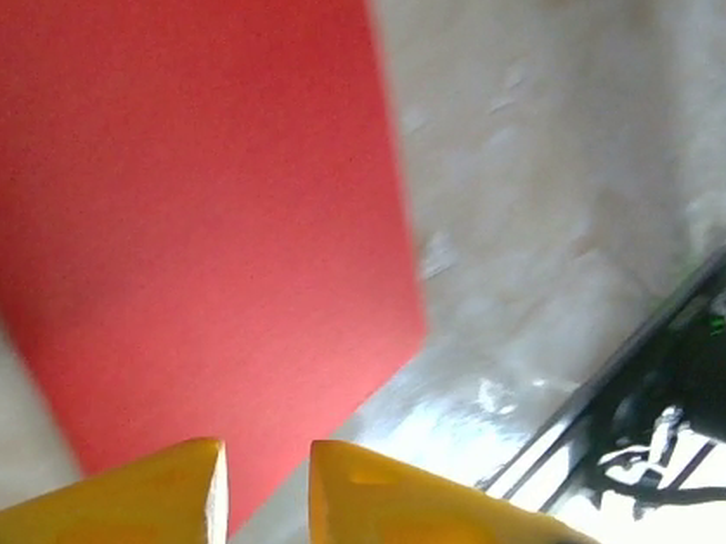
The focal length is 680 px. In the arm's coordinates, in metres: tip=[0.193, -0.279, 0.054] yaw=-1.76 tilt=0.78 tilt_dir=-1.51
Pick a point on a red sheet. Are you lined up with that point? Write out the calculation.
Red sheet: at (103, 2)
Going straight down, the gripper lands at: (103, 363)
Gap right in the picture ≈ 0.004 m
Gap up in the picture ≈ 0.063 m
Picture right, in the arm's axes = (cos(yaw), sin(yaw)) = (cos(-1.76), sin(-1.76)) = (-0.188, -0.982)
Picture up, in the arm's axes = (-sin(yaw), cos(yaw)) = (0.982, -0.188)
Move = gap right × picture right + gap up × picture up = 0.004 × (-0.188, -0.982) + 0.063 × (0.982, -0.188) = (0.061, -0.016) m
Target = tip + move = (0.193, -0.279) + (0.061, -0.016) = (0.254, -0.295) m
Distance to move = √(0.061² + (-0.016)²) = 0.063 m
Lined up (within 0.02 m)? 0.063 ≥ 0.02, so no
